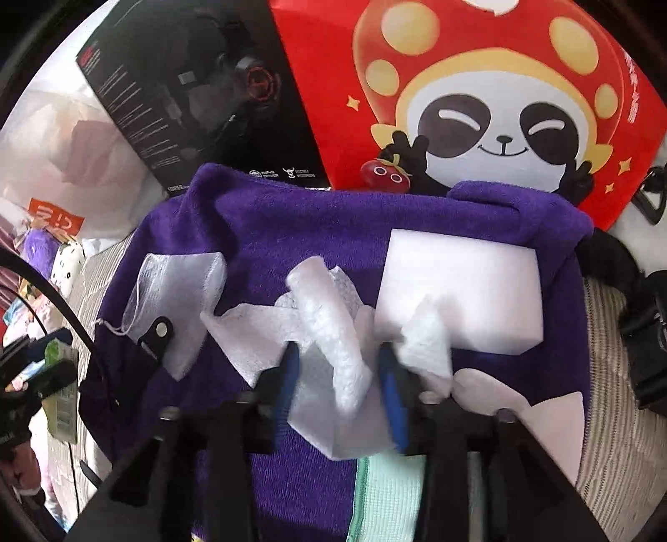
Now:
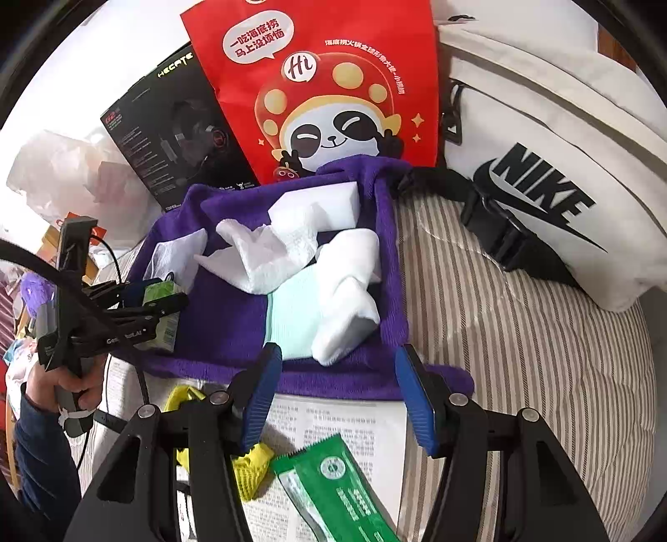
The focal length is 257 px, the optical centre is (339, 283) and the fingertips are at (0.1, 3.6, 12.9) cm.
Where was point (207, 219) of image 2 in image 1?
[228, 231]
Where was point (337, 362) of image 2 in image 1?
out of view
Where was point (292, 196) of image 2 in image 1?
[413, 251]
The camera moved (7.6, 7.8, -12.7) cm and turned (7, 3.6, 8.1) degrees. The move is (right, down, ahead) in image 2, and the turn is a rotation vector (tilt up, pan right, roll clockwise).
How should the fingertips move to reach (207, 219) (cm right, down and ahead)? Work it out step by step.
In image 1: (228, 231)
Lens distortion: too large to triangulate
Depth by eye ≈ 29.4 cm
Right of the camera ≈ -17.0 cm
Down from the camera ≈ -8.2 cm
Offset = (right, down, depth) − fingertips = (-17.0, -8.2, 29.4) − (0.1, 3.6, 12.9) = (-17.1, -11.8, 16.5) cm
Between the fingers? no
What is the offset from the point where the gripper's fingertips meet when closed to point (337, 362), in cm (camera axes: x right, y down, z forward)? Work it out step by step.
In image 1: out of view, so can't triangulate
Depth by eye ≈ 17.5 cm
Right of the camera ≈ -0.1 cm
Down from the camera ≈ 5.6 cm
Offset = (right, down, depth) − fingertips = (-0.1, 5.6, 17.5) − (0.1, 3.6, 12.9) = (-0.2, 2.0, 4.6) cm
Between the fingers? no
